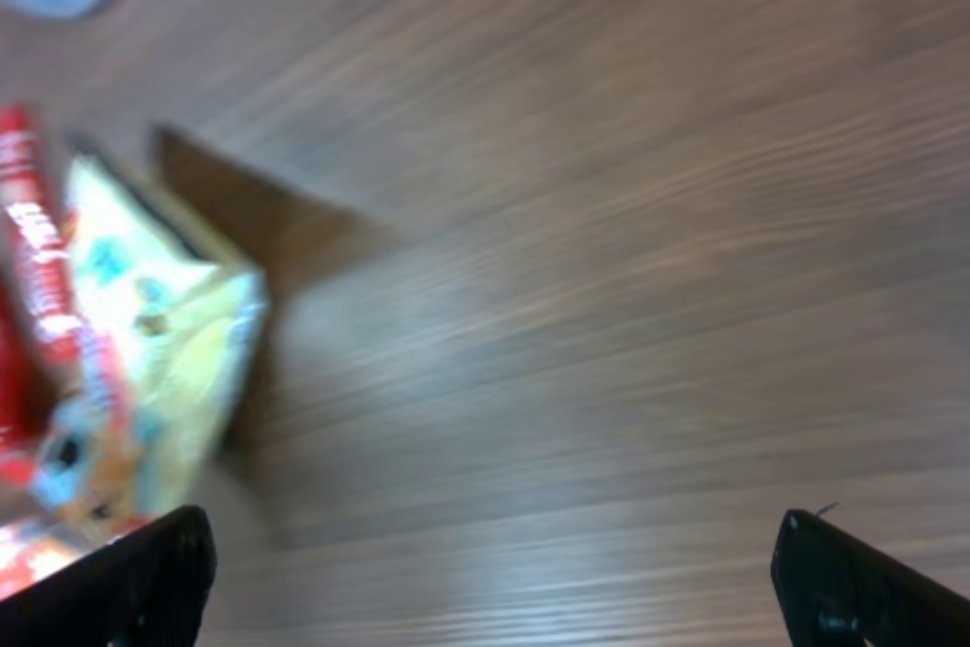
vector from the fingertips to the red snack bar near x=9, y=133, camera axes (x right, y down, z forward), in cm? (-29.2, -14.9, 25.4)
